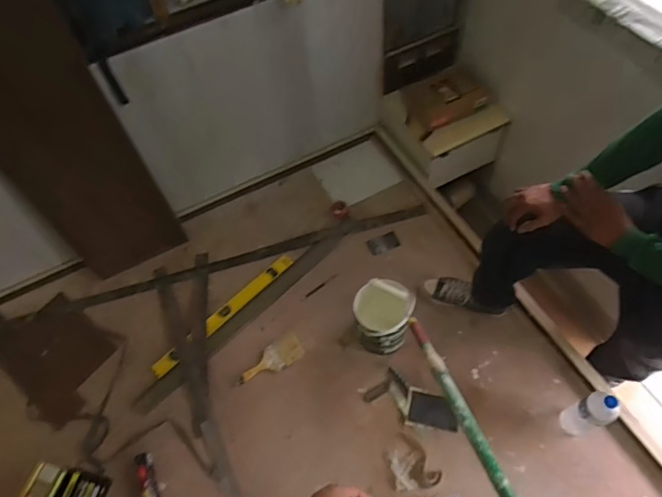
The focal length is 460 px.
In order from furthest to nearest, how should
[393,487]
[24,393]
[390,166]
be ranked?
[390,166]
[24,393]
[393,487]

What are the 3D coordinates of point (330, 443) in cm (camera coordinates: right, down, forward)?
(-0.1, 59.7, 140.6)

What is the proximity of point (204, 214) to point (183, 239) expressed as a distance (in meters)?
0.13

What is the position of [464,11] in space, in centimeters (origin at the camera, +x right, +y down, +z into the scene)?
(51.7, -91.8, 177.8)

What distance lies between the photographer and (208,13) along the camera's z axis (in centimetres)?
132.3

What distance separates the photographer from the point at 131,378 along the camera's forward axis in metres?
1.55

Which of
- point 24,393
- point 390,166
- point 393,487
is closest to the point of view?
point 393,487

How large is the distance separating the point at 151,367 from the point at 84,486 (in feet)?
1.30

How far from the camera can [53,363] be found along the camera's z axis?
1603 mm

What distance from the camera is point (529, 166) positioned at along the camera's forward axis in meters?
1.84

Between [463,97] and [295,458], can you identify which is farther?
[463,97]

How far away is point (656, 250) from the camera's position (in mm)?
993

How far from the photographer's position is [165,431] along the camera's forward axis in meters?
1.45

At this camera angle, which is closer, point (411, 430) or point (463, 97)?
point (411, 430)

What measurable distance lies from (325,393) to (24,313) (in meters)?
1.15

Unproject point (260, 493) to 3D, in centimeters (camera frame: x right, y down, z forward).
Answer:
(-20.2, 70.9, 132.8)

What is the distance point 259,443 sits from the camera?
1.40m

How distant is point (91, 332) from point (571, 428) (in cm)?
161.1

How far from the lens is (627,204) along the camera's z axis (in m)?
1.10

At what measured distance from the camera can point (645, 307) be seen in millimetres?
1153

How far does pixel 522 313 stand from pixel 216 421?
1.05 m

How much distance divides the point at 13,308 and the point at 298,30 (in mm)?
1430

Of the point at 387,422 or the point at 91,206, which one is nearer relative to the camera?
the point at 387,422
